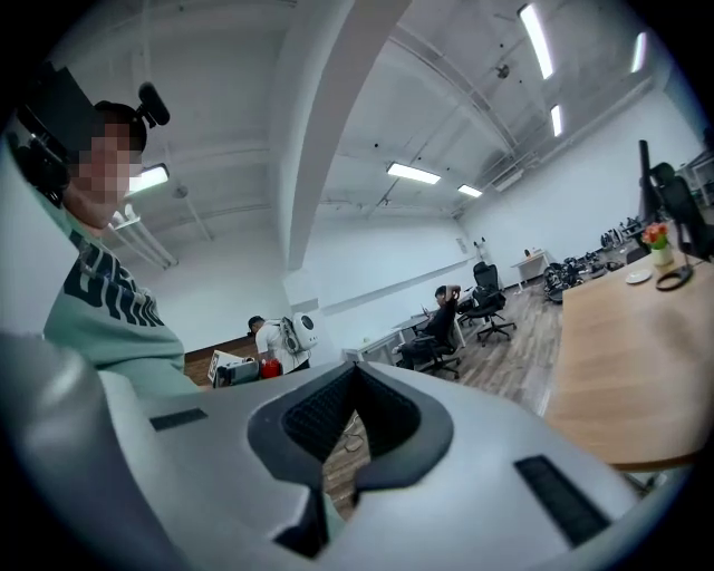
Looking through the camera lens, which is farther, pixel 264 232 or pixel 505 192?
pixel 505 192

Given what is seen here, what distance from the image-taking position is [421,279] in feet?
12.192

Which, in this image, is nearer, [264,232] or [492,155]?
[264,232]

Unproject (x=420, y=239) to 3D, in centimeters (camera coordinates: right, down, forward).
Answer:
(156.1, -107.0, 408.1)

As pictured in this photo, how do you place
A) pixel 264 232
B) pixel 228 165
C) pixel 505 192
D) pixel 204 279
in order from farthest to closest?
pixel 505 192 > pixel 264 232 > pixel 204 279 > pixel 228 165

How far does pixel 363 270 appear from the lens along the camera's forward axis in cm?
312.0

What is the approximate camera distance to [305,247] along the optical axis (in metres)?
1.892

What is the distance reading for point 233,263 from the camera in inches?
88.70

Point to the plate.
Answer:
[638,277]

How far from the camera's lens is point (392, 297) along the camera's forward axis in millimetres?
3245

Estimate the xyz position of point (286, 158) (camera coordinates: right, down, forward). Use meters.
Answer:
(-0.583, -0.986, 1.121)

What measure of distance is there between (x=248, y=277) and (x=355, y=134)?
2.615 m

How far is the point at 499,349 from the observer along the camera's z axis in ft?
5.798

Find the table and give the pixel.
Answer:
(637, 367)

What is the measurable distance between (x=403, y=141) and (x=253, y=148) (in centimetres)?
222.8

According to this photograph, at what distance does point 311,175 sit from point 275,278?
6.153 feet

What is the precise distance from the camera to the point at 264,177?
1883 millimetres

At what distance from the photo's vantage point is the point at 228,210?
2010 mm

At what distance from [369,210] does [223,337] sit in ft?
11.258
